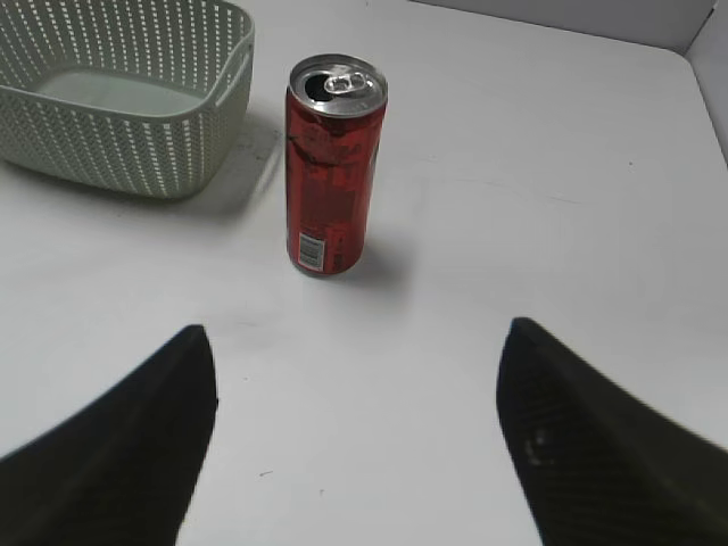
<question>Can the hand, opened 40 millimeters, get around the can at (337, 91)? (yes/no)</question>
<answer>no</answer>
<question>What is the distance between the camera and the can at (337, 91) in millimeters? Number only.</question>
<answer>298</answer>
